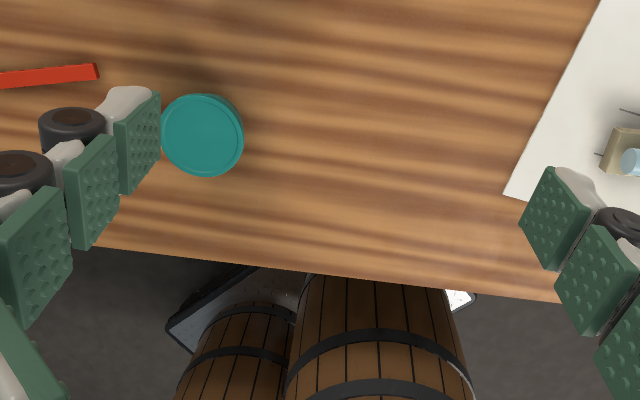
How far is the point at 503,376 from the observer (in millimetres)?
1691

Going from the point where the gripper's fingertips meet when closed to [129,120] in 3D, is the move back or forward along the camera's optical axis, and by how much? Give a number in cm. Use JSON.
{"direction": "back", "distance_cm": 2.7}

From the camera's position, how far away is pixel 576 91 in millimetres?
527

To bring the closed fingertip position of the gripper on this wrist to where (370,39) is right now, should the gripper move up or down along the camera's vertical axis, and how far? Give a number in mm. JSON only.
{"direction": "up", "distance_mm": 161}

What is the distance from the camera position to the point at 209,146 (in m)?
0.535

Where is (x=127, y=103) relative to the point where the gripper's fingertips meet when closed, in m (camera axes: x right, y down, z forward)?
(-0.060, -0.013, -0.022)

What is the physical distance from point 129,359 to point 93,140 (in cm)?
188.0

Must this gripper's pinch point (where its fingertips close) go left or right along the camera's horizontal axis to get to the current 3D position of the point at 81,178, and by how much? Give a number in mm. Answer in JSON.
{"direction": "left", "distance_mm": 59}

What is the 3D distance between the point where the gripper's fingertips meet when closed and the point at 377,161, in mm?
438

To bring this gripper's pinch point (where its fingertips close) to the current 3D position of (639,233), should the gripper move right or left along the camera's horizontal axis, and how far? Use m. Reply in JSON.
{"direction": "right", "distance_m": 0.069}

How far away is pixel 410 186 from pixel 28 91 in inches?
18.50

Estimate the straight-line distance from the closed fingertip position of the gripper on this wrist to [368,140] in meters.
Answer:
0.429

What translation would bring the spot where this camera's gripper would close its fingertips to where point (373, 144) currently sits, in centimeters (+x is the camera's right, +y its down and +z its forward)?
(5.4, -5.4, 42.4)

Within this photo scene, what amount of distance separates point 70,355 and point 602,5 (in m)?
1.928

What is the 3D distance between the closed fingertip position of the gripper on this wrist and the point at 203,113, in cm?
40.2

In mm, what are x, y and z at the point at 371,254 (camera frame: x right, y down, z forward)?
(68, 72, 640)

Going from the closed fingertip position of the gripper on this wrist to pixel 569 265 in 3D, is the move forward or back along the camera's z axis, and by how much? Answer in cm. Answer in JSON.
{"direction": "back", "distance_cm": 2.3}

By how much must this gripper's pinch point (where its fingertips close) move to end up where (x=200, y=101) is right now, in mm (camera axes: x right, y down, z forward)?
(-136, -93, 364)

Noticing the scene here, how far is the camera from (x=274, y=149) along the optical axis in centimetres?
58.4

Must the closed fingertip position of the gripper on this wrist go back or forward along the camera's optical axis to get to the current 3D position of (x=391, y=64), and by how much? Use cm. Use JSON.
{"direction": "forward", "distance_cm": 38.2}
